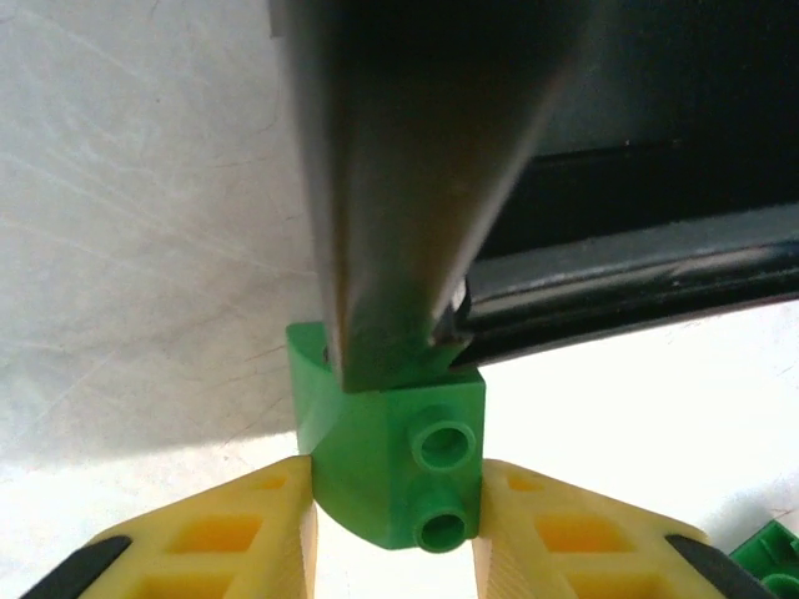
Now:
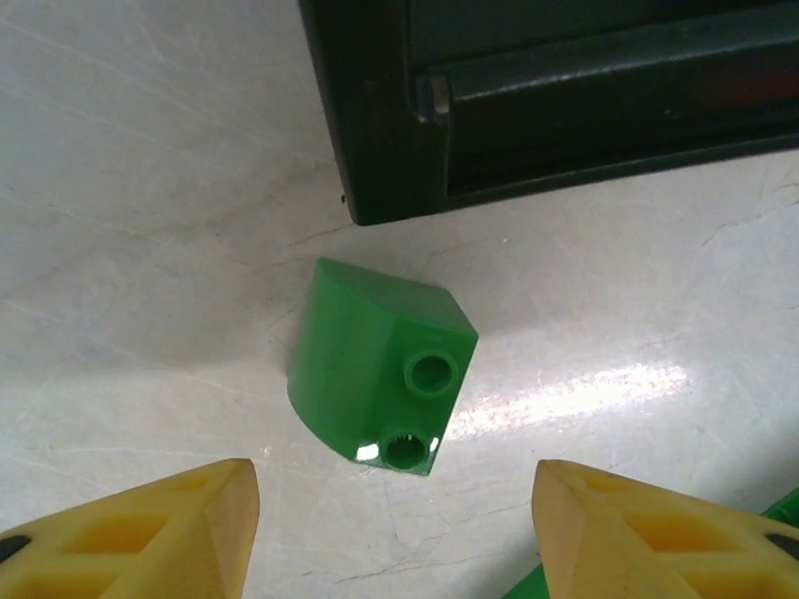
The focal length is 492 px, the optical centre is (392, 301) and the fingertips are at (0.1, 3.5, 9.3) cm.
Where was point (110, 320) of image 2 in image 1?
[30, 446]
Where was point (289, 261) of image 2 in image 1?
[248, 375]
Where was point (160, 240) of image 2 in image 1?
[94, 357]
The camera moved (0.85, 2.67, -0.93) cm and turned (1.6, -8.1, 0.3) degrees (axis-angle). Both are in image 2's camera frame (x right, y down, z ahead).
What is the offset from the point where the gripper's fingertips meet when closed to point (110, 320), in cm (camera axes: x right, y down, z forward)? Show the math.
In image 1: (30, 446)
Lens distortion: small
Corrected for the turn = (30, 446) rotated by (-1.6, 8.1, -0.3) degrees = (126, 449)
Disparity in y = 449 - 320 = 129 px
Pixels from centre = 449 - 301 = 148 px
Depth = (focal length × move down - pixels from centre × move ahead) / disparity = (492 × 2.67 - 148 × (-0.93)) / 129 = (1313.64 - (-137.64)) / 129 = 1451.28 / 129 = 11.3 cm
Right of the camera = (x - centre x) × depth / focal length = (110 - 392) × 11.3 / 492 = -6.5 cm
Down from the camera = (y - centre y) × depth / focal length = (320 - 301) × 11.3 / 492 = 0.4 cm
Offset = (right, down, depth) - fingertips = (-6.5, 0.4, 11.3) - (0.1, 3.5, 9.3) = (-6.6, -3.1, 2.0) cm
Between the fingers? no
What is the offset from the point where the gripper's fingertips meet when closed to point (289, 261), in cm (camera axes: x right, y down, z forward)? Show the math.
In image 1: (248, 375)
Lens distortion: small
Corrected for the turn = (248, 375) rotated by (-1.6, 8.1, -0.3) degrees = (321, 387)
Disparity in y = 387 - 261 = 126 px
Pixels from centre = 387 - 301 = 86 px
Depth = (focal length × move down - pixels from centre × move ahead) / disparity = (492 × 2.67 - 86 × (-0.93)) / 126 = (1313.64 - (-79.98)) / 126 = 1393.62 / 126 = 11.1 cm
Right of the camera = (x - centre x) × depth / focal length = (289 - 392) × 11.1 / 492 = -2.3 cm
Down from the camera = (y - centre y) × depth / focal length = (261 - 301) × 11.1 / 492 = -0.9 cm
Offset = (right, down, depth) - fingertips = (-2.3, -0.9, 11.1) - (0.1, 3.5, 9.3) = (-2.4, -4.4, 1.8) cm
Between the fingers? no
